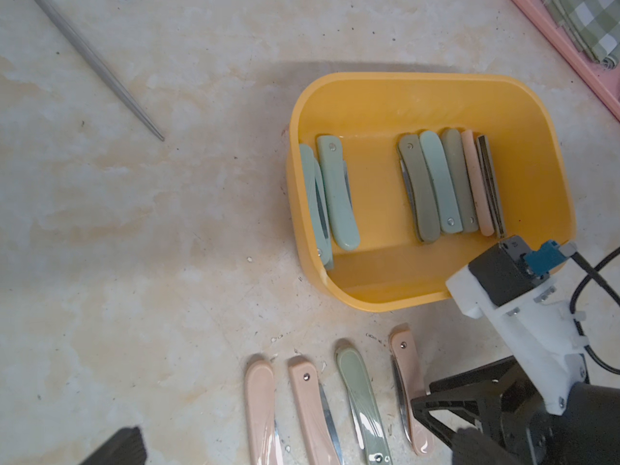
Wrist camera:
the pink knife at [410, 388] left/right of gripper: Right.
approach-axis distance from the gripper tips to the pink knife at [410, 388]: 135 millimetres.
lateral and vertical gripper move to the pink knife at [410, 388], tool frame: 110 millimetres to the right / 141 millimetres down.
